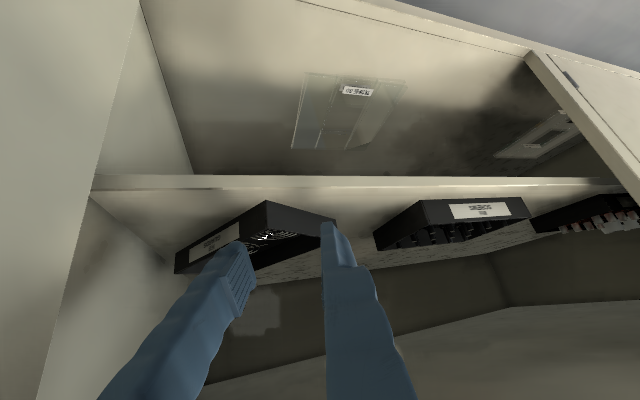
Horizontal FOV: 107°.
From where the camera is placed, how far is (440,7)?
0.52 m

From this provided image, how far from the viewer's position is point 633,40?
0.70 metres

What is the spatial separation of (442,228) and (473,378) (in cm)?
23.8

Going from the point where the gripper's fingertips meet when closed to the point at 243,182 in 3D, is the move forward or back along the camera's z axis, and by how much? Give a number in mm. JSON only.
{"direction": "forward", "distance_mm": 20}

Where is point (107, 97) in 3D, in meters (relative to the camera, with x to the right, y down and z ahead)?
(-0.128, -0.062, 0.143)

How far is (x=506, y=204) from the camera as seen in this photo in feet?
1.17

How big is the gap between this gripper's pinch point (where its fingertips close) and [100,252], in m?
0.18

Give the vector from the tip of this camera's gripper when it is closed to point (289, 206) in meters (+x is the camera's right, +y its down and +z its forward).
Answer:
(-0.036, -0.028, 0.067)

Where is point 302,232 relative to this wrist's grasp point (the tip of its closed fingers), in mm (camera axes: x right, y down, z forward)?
(-22, 0, 67)

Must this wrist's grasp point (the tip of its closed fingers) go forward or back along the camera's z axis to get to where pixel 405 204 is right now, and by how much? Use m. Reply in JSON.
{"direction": "forward", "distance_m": 0.127}

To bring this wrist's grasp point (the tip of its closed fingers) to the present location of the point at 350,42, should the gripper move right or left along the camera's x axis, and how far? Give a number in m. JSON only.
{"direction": "right", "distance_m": 0.045}

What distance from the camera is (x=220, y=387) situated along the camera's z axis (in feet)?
2.00

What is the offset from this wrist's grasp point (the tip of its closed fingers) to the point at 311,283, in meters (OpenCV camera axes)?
(-0.034, 0.270, 0.677)

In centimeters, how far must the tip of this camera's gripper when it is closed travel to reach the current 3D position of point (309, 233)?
7.7

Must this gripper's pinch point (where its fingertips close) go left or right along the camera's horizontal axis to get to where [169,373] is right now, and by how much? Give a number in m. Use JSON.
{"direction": "left", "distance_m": 0.061}

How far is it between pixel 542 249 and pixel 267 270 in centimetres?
108.4

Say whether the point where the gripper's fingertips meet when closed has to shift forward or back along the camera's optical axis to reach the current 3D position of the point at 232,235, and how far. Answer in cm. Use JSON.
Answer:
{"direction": "forward", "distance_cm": 6.4}

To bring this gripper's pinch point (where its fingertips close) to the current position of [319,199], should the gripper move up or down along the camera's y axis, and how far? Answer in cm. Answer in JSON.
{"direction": "up", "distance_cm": 3.5}

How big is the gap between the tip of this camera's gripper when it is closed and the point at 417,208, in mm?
176

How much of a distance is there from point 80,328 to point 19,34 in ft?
0.59
